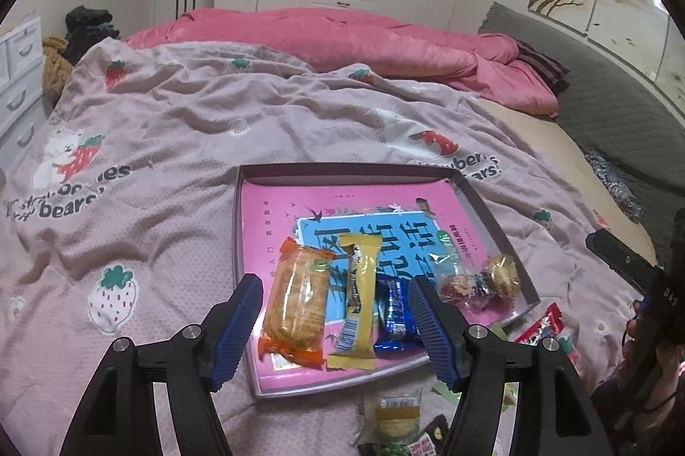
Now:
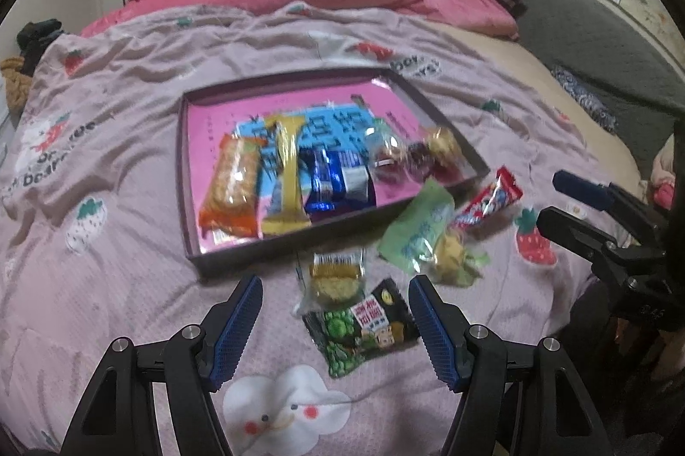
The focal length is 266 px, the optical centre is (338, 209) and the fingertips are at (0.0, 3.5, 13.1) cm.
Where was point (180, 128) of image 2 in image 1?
[235, 215]
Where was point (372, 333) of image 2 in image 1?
out of view
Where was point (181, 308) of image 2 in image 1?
[235, 430]
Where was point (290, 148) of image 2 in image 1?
[368, 283]
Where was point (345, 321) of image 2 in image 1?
out of view
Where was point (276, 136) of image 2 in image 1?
[352, 261]
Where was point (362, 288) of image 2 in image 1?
[418, 425]
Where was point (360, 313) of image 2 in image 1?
[415, 449]
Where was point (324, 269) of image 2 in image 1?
[389, 412]
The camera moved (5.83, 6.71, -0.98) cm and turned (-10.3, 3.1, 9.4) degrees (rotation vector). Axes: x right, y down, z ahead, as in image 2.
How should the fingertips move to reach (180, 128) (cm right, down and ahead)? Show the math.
In image 1: (235, 215)
Lens distortion: too large to triangulate
Depth by eye ≈ 23.1 cm
Right of the camera ≈ -16.2 cm
Down from the camera ≈ -8.3 cm
From the fingertips = (right, down, depth) − fingertips = (-16.2, -8.3, 23.1) − (0.0, 3.5, 13.1) = (-16.2, -11.8, 10.0) cm
Between the fingers? no
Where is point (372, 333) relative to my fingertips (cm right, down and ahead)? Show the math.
In image 1: out of view, so can't triangulate
Depth by eye ≈ 16.3 cm
Right of the camera ≈ 2.3 cm
Down from the camera ≈ 8.3 cm
From the fingertips = (right, down, depth) − fingertips = (2.3, 8.3, 16.3) − (0.0, 3.5, 13.1) = (2.3, 4.8, 3.2) cm
Between the fingers? no
